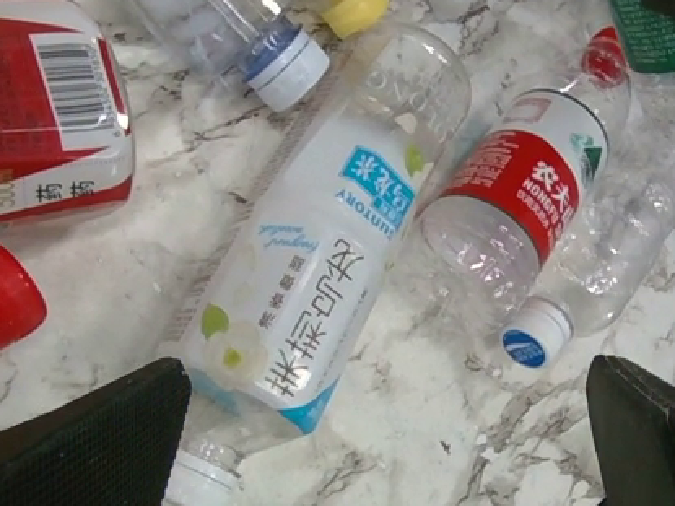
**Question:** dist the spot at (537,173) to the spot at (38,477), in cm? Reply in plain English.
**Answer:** Straight-line distance, the spot at (537,173) to the spot at (38,477): 28.0 cm.

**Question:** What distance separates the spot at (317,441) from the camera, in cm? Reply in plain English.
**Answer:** The estimated depth of the spot at (317,441) from the camera is 31.5 cm.

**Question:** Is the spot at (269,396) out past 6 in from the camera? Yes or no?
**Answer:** yes

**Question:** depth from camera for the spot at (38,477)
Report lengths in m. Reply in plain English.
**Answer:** From where the picture was taken, the spot at (38,477) is about 0.094 m away.

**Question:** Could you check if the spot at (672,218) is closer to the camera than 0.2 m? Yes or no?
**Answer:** no

